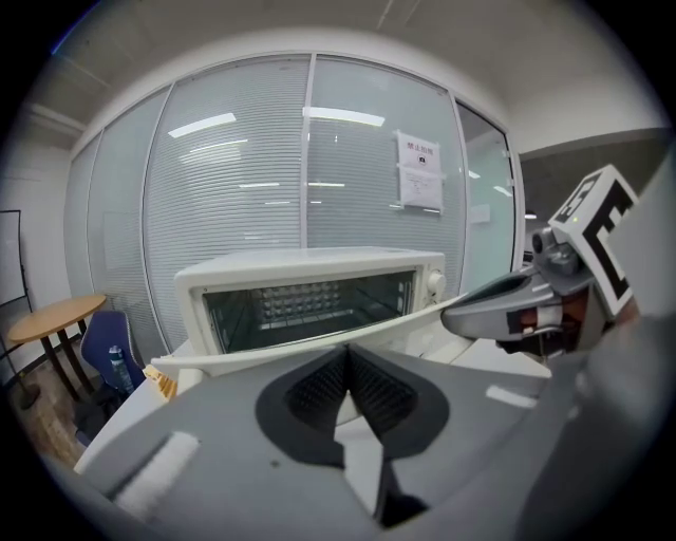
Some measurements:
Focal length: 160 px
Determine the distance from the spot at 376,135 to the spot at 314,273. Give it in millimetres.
The 3D distance between the spot at 376,135 and the spot at 314,273 comes to 969 millimetres.
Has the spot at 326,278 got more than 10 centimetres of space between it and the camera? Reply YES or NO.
YES.
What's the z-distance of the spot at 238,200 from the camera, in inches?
The depth of the spot at 238,200 is 26.9 inches.
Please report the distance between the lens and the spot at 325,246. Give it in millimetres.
In this image, the depth of the spot at 325,246 is roughly 805 millimetres.
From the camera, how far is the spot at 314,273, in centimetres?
The distance between the lens and the spot at 314,273 is 18.0 centimetres.
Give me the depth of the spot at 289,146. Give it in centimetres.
The z-distance from the camera to the spot at 289,146 is 67.5 centimetres.
